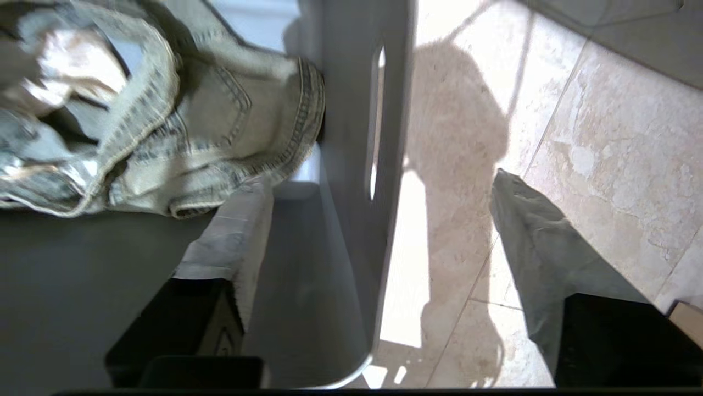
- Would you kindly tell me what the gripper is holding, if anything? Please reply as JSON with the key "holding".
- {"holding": null}
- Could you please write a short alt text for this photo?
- A two-fingered gripper is positioned over the edge of a grey bin with denim clothing inside, above a sunlit stone-look floor.
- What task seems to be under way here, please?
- Probably handling laundry
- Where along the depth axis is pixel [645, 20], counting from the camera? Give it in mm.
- I'd estimate 456 mm.
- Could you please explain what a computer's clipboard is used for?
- It temporarily stores copied or cut data so that it can be pasted elsewhere.
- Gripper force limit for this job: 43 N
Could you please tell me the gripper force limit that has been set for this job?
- 43 N
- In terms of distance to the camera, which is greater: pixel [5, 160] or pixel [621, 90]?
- Farther: pixel [621, 90]
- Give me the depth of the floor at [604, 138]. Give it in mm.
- Somewhere near 502 mm.
